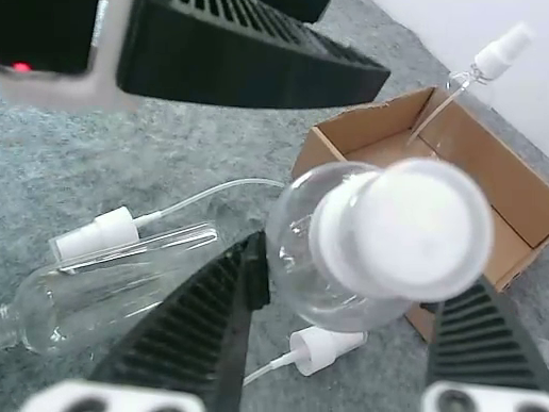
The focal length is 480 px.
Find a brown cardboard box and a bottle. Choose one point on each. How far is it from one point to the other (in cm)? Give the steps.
Brown cardboard box: at (371, 134), depth ~ 42.2 cm
Bottle: at (71, 305), depth ~ 24.1 cm
Offset across the image ~ 18.9 cm
Depth offset = 42.2 - 24.1 = 18.1 cm
Total distance = sqrt(offset across the image**2 + depth offset**2) = sqrt(18.9**2 + 18.1**2) = 26.2 cm
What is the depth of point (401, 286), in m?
0.067
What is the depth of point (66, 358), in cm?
23.4
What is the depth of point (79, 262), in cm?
25.1
